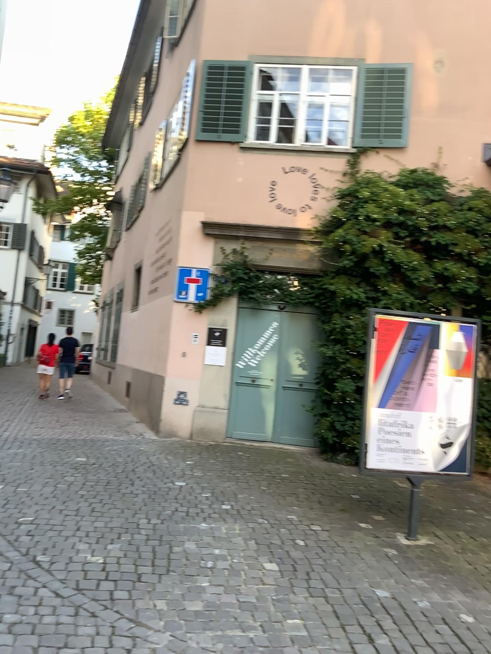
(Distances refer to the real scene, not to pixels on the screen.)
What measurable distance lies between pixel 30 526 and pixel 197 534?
1.21m

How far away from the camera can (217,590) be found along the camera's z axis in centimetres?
329

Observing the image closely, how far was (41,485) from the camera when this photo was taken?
16.0ft

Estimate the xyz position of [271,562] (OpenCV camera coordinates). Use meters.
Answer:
(0.18, 1.68, 3.78)

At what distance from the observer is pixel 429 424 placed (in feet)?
15.4

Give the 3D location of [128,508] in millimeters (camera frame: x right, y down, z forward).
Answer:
(-974, 1576, 4547)

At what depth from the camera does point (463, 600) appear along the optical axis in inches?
138

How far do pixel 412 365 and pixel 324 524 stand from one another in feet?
5.13

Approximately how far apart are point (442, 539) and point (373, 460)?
0.86 m

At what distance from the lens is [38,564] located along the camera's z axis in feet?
11.1

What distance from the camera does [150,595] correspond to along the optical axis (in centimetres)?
313

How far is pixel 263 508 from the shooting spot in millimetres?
4930

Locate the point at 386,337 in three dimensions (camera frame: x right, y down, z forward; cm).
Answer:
(123, 15, 472)

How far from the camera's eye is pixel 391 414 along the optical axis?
4691mm

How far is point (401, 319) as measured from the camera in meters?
4.76
